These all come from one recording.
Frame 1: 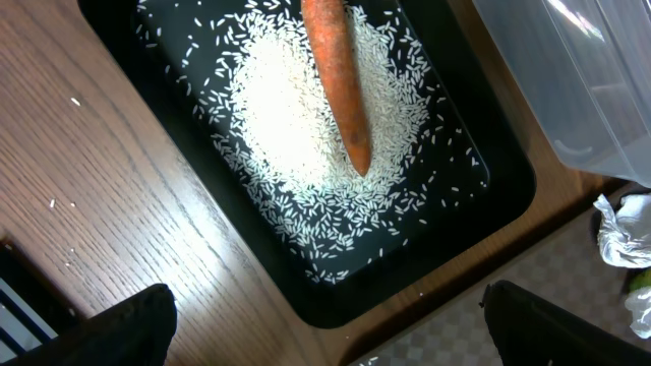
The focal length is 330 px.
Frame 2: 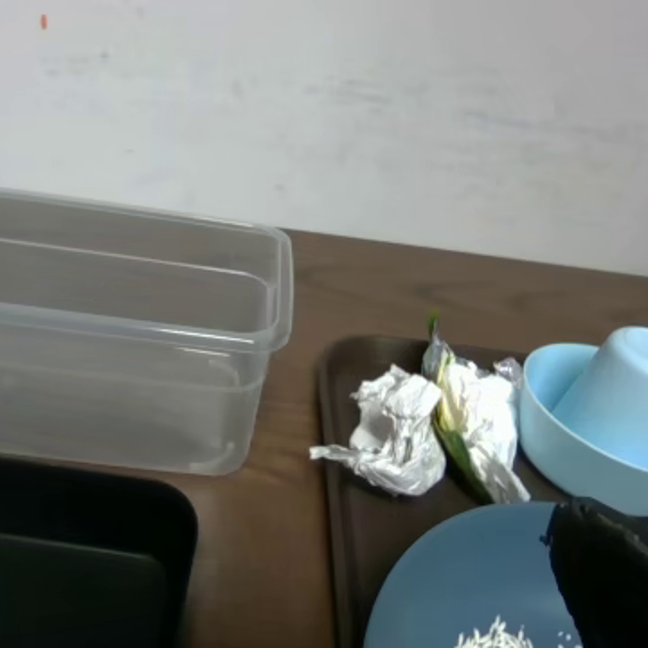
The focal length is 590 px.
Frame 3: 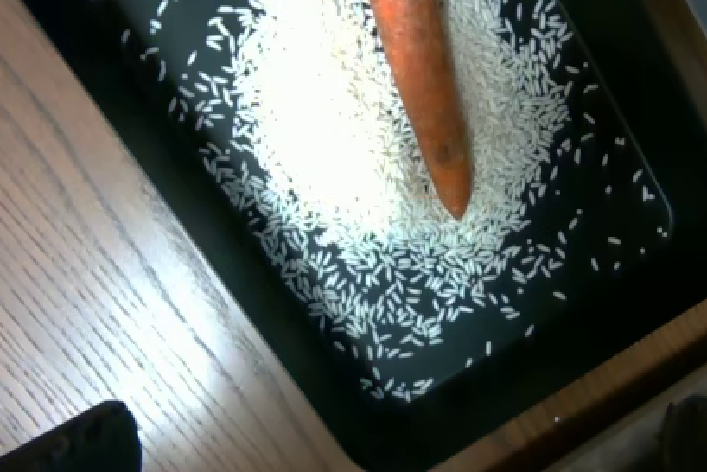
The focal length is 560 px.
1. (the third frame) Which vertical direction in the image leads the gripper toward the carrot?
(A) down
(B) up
B
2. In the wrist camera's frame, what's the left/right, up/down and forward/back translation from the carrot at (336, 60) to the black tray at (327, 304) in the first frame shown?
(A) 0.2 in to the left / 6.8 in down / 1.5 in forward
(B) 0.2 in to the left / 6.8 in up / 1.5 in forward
A
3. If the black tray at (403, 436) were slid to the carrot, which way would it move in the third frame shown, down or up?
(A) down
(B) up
B
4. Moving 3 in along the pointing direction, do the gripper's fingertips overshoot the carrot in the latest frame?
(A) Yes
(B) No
B
